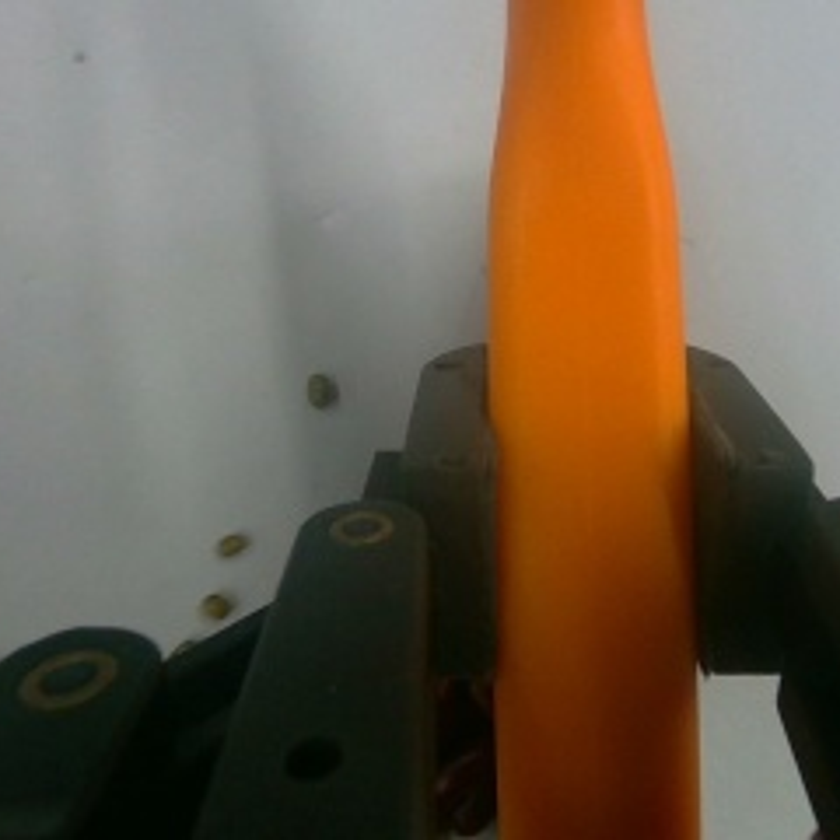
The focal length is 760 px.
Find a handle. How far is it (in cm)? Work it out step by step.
Position in the image: (582, 351)
Endpoints: (492, 422), (688, 418)
Size in pixels = √((688 - 492)² + (422 - 418)²) = 196 px
Actual size ≈ 2.1 cm
Distance from the camera = focal length × actual size / size in pixels = 760 × 2.1 / 196 = 8.1 cm
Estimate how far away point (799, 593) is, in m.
0.074
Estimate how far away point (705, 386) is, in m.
0.093
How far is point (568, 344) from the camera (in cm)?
8.0
